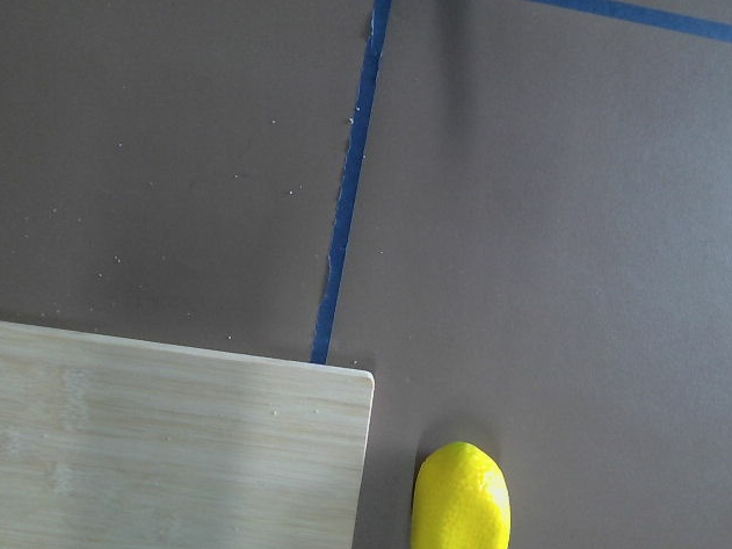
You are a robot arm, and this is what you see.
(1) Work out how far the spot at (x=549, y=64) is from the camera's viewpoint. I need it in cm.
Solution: 32.8
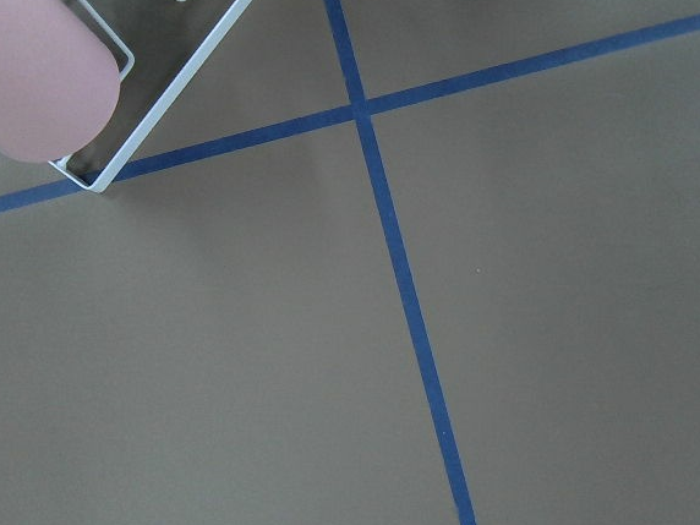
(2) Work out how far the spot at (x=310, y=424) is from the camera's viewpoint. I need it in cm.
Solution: 35.1
